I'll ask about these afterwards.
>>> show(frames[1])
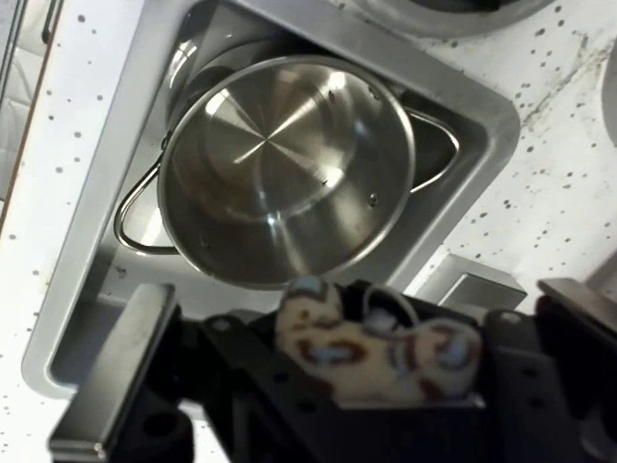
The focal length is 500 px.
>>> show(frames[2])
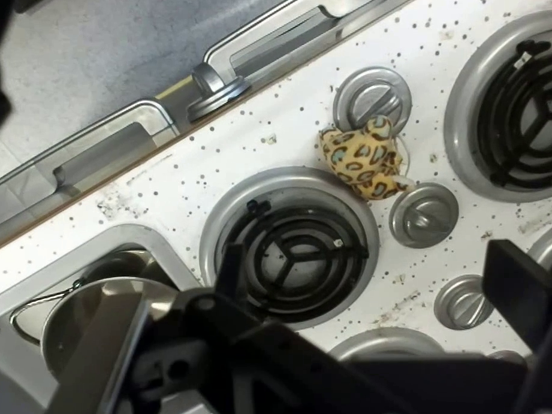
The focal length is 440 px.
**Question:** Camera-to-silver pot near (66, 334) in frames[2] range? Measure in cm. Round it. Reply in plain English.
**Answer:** The silver pot near (66, 334) in frames[2] sits about 36 cm away.

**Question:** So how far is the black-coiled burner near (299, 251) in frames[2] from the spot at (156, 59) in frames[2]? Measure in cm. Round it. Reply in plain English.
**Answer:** Estimated: 62 cm.

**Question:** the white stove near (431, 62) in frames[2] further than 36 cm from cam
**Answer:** No

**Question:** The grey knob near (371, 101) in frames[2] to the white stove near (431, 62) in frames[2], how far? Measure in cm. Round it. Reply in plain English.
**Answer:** It comes to 5 cm.

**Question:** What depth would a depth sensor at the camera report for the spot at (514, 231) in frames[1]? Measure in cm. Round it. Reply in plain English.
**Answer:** Approximately 30 cm.

